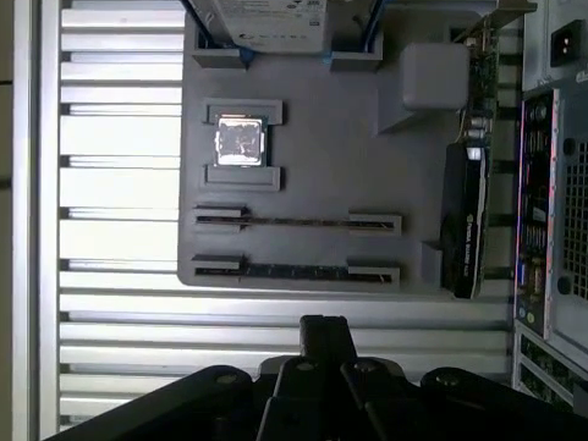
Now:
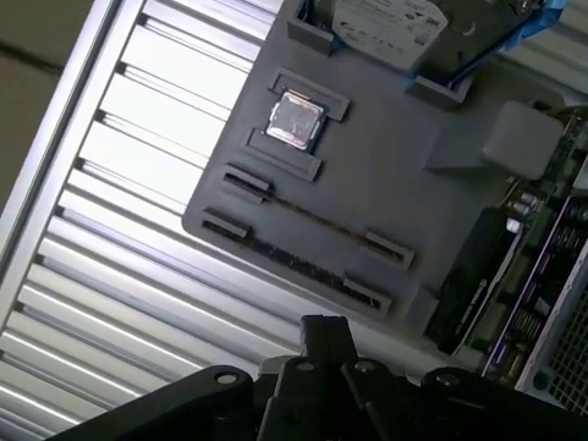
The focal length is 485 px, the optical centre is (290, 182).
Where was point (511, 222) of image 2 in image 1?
[472, 151]
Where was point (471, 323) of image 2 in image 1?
[475, 260]
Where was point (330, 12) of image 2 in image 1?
[225, 31]
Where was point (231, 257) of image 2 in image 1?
[237, 290]
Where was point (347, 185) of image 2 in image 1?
[314, 179]
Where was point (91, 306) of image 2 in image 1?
[130, 390]
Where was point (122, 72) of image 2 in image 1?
[68, 164]
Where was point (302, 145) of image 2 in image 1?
[257, 161]
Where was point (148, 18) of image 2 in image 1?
[70, 105]
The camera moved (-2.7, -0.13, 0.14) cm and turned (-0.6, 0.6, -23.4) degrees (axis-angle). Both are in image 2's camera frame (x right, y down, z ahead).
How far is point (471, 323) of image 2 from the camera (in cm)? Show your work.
In image 1: (475, 260)
Lens distortion: small
With the camera's turn undone = (475, 260) rotated by (0.6, -0.6, 23.4) degrees = (424, 320)
Parallax in x = 424 - 471 = -47 px
Pixels from centre = 424 - 290 = 134 px
Depth = (focal length × move right - pixels from centre × move ahead) / parallax = (485 × (-2.7) - 134 × 0.14) / (-47) = (-1309.5 - 18.76) / (-47) = -1328.26 / (-47) = 28.3 cm
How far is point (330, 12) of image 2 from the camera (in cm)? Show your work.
In image 1: (225, 31)
Lens distortion: small
With the camera's turn undone = (225, 31) rotated by (0.6, -0.6, 23.4) degrees = (286, 11)
Parallax in x = 286 - 330 = -44 px
Pixels from centre = 286 - 290 = -4 px
Depth = (focal length × move right - pixels from centre × move ahead) / parallax = (485 × (-2.7) - (-4) × 0.14) / (-44) = (-1309.5 - (-0.56)) / (-44) = -1308.94 / (-44) = 29.7 cm
